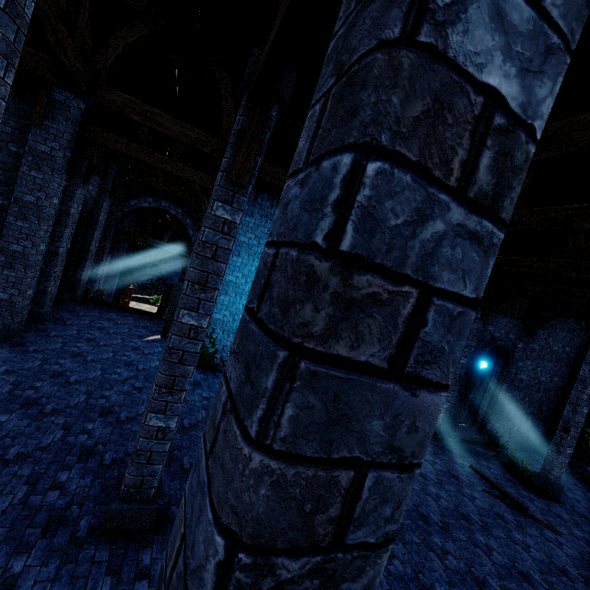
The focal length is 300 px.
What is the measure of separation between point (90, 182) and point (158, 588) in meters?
15.1

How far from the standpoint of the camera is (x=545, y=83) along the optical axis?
65 cm

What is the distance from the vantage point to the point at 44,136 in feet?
27.6

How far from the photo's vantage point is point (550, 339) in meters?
13.8

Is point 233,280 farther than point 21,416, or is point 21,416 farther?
point 233,280

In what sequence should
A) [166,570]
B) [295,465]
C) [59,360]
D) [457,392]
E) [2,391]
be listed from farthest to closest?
[457,392]
[59,360]
[2,391]
[166,570]
[295,465]

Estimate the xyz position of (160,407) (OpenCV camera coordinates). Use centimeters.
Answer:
(-201, 167, 441)

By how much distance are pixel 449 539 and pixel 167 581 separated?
8517mm

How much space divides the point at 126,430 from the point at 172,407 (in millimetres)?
3294

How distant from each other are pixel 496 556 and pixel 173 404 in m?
8.03

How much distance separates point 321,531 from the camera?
637 millimetres

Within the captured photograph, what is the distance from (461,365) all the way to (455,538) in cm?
651

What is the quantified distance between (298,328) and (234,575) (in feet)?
1.69

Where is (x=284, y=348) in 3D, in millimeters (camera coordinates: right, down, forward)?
(-21, 108, 590)

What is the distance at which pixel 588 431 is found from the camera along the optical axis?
1348 centimetres

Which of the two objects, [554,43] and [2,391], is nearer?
[554,43]

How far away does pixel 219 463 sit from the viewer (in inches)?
27.2

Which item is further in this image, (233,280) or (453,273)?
(233,280)

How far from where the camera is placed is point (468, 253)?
0.65 meters

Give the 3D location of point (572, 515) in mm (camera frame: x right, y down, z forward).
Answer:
(9216, 7321, 9781)

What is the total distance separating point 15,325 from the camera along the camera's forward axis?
29.6 feet

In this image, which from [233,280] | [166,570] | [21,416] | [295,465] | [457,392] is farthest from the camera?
[457,392]

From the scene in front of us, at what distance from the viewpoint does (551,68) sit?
0.64m
